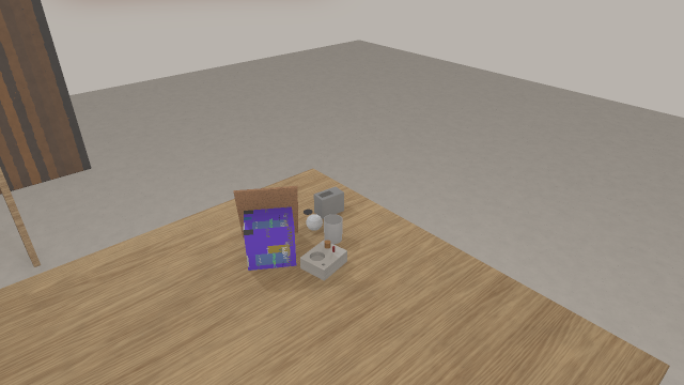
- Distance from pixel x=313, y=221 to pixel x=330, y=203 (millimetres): 85 millimeters
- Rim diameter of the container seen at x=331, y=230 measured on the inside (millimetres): 42 millimeters
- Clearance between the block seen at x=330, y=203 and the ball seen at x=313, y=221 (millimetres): 28 millimeters
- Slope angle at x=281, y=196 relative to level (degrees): 65 deg
